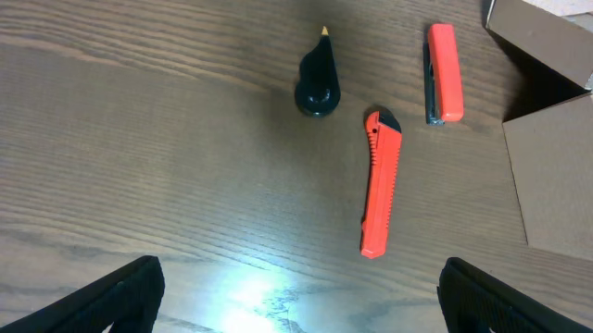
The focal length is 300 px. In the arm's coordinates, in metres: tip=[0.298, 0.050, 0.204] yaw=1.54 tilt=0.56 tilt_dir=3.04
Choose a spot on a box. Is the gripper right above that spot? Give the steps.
Box: at (547, 26)
Going straight down, the gripper lands at: (287, 221)
Error right in the image ≈ 0.219 m
Error up in the image ≈ 0.175 m
Image right, in the arm's axes = (cos(yaw), sin(yaw)) = (cos(1.54), sin(1.54)) = (0.031, 1.000)
Image up, in the arm's axes = (-sin(yaw), cos(yaw)) = (-1.000, 0.031)
Move = error right × image right + error up × image up = 0.219 × (0.031, 1.000) + 0.175 × (-1.000, 0.031) = (-0.168, 0.224) m
Target = tip + move = (0.298, 0.050) + (-0.168, 0.224) = (0.130, 0.274) m
Distance to move = √((-0.168)² + 0.224²) = 0.280 m
Lined up (within 0.02 m)? 0.280 ≥ 0.02, so no
